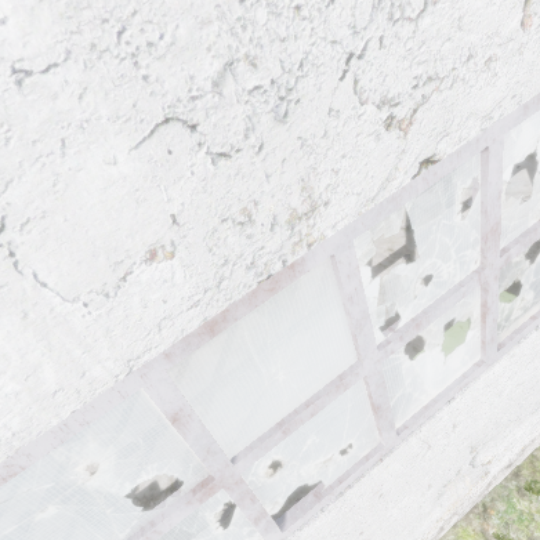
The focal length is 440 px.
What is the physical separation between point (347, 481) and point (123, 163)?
11.0 ft

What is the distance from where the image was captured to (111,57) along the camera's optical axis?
1583 millimetres

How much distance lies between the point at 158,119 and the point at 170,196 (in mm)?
314

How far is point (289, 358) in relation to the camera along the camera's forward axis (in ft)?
28.4

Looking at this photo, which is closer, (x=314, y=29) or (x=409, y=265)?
(x=314, y=29)

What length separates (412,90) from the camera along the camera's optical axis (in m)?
2.42

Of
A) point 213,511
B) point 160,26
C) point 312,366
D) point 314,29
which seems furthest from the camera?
point 312,366

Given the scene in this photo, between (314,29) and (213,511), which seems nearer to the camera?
(314,29)

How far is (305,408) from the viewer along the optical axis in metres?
3.10

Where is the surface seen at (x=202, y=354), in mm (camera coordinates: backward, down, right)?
(-9463, 1856, -1498)

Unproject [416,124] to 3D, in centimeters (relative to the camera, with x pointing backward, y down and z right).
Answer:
(-254, -79, 79)

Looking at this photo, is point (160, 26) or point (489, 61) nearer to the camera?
point (160, 26)

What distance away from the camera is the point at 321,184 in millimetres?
2330

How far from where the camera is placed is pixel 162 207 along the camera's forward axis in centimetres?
190

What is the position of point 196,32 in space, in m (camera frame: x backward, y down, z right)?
(-1.71, -0.89, -0.28)

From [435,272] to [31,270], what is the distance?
874cm

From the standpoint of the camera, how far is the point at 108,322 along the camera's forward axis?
1.96 meters

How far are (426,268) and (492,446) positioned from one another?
4716 millimetres

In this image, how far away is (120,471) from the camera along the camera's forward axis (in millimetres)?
7724

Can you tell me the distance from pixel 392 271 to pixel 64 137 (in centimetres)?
880

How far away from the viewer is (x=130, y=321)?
2020mm

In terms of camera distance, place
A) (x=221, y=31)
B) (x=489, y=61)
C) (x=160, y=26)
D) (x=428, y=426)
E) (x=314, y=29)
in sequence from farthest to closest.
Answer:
(x=428, y=426) → (x=489, y=61) → (x=314, y=29) → (x=221, y=31) → (x=160, y=26)

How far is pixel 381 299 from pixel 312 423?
3.08 metres
